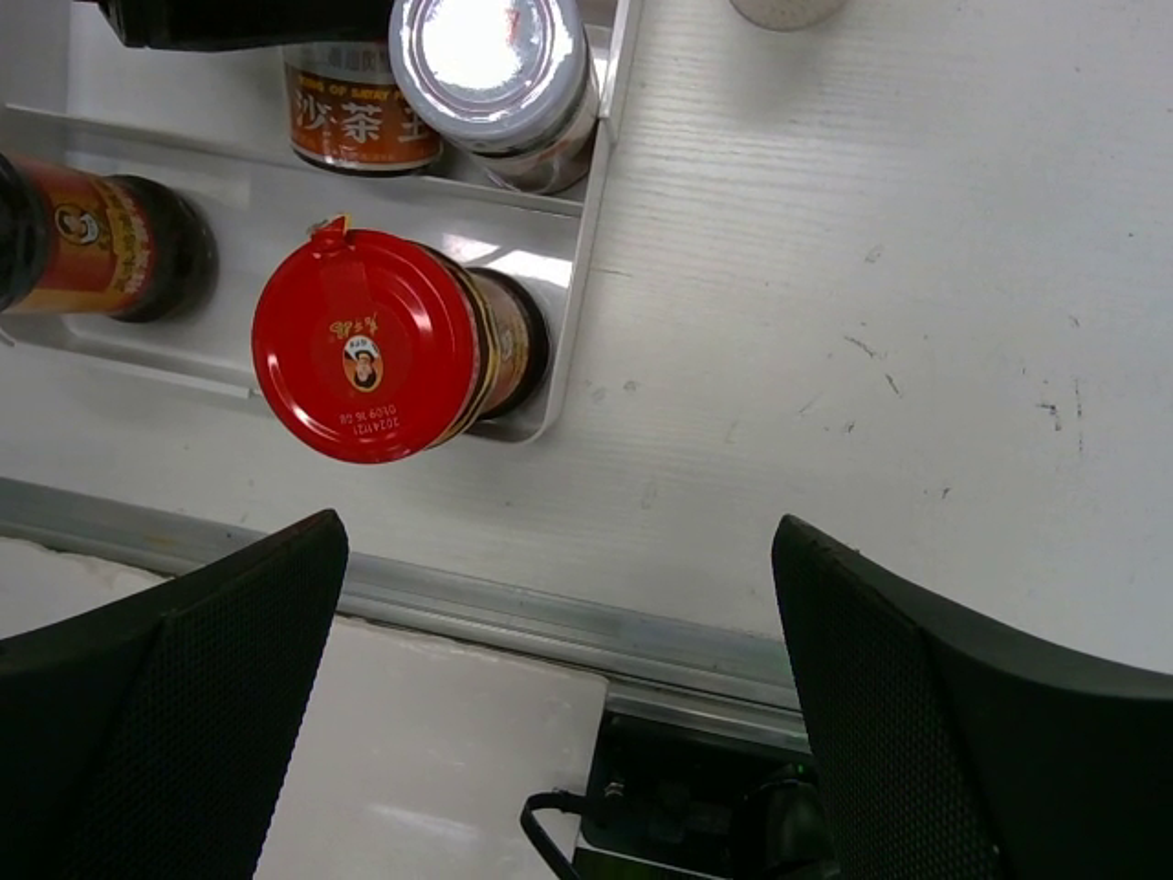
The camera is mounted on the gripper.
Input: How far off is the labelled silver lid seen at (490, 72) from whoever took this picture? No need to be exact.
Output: about 22 cm
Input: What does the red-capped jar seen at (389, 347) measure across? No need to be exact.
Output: about 6 cm
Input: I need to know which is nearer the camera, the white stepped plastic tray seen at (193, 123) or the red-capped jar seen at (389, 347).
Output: the red-capped jar
